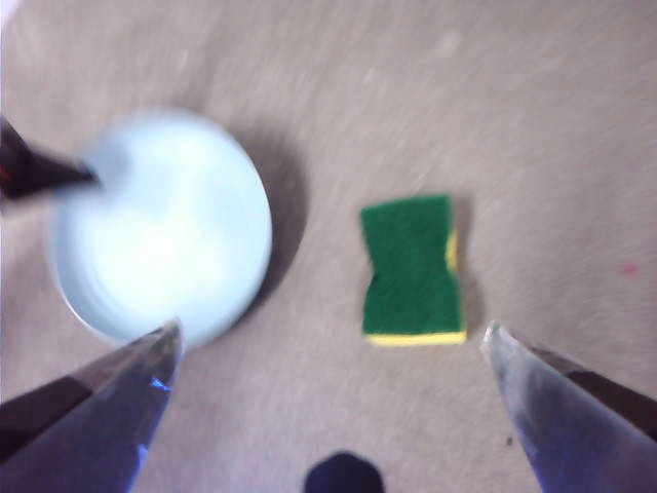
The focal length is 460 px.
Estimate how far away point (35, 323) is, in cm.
46.6
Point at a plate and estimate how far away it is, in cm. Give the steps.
Location: (163, 232)
Edges: (107, 337), (222, 130)
Span in pixels = sqrt((222 - 107)^2 + (337 - 130)^2) = 237 px
Physical span: about 20.4 cm
Depth = focal length * physical span / span in pixels = 460 * 20.4 / 237 = 39.6 cm
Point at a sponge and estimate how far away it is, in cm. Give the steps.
Location: (414, 269)
Edges: (410, 197), (415, 345)
Span in pixels = sqrt((415 - 410)^2 + (345 - 197)^2) = 148 px
Physical span: about 10.3 cm
Depth = focal length * physical span / span in pixels = 460 * 10.3 / 148 = 32.0 cm
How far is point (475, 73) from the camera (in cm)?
38.7
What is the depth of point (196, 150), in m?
0.436
